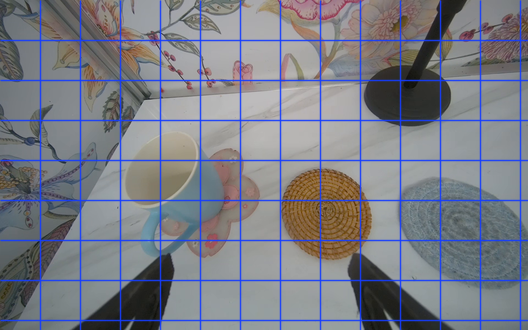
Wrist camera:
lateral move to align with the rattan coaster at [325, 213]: right: 8.4 cm
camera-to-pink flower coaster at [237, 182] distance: 28.3 cm
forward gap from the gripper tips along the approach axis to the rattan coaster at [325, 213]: 11.9 cm
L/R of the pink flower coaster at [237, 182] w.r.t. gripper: left
